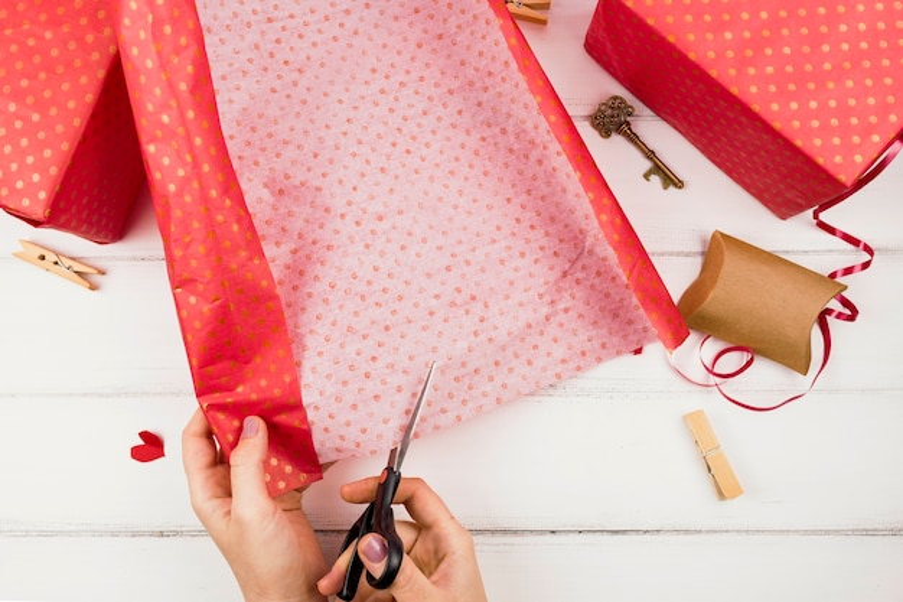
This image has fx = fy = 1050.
the antique bronze key length estimate: 8.8 cm
the scissors blade length estimate: 8.2 cm
the wooden clothespin seen at column 56, row 263 length estimate: 6.9 cm
d(the wooden clothespin seen at column 56, row 263, the antique bronze key seen at column 620, row 126): 45.8 cm
